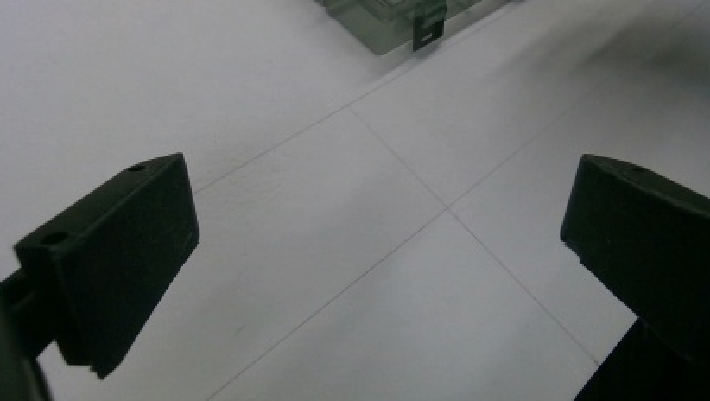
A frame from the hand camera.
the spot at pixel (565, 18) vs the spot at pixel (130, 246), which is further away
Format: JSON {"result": "spot at pixel (565, 18)"}
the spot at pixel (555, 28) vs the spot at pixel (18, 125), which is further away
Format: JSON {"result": "spot at pixel (555, 28)"}
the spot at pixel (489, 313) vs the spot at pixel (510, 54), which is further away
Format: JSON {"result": "spot at pixel (510, 54)"}
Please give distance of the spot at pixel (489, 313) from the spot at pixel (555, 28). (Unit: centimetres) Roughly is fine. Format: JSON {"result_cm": 24}
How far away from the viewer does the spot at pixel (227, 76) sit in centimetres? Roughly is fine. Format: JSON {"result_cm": 25}
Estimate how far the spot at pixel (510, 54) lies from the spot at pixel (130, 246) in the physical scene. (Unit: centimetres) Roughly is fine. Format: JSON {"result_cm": 29}
